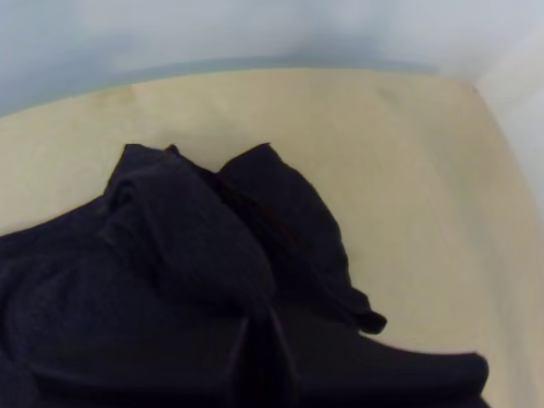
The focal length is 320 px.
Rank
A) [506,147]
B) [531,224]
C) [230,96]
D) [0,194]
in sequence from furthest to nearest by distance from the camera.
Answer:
[506,147], [531,224], [230,96], [0,194]

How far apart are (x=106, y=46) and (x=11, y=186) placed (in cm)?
14.2

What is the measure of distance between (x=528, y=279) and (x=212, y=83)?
0.490 metres

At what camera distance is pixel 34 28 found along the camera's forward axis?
6.74 inches

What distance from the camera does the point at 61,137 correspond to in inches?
8.36

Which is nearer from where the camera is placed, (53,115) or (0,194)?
(0,194)

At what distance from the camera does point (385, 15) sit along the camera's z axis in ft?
1.127

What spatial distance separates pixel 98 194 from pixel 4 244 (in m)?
0.082

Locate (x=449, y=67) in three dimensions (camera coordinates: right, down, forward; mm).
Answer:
(326, -254, 490)

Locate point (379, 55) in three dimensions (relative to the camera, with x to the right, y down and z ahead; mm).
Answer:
(156, -216, 414)

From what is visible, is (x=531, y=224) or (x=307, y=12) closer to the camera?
(x=307, y=12)

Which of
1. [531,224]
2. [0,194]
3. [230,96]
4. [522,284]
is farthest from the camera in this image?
[531,224]

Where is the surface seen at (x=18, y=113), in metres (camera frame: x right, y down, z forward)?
(-0.216, -0.082, 0.205)

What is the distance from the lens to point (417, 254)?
0.939ft

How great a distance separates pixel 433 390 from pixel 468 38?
0.594 meters

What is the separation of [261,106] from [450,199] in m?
0.236

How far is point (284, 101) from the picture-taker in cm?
30.0

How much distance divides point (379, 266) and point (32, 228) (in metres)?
0.278

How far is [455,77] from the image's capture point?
520 mm

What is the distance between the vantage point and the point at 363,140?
0.316 metres

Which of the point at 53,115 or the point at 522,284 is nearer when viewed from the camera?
the point at 53,115

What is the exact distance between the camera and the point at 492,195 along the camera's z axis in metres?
0.377

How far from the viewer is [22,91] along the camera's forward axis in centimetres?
21.2
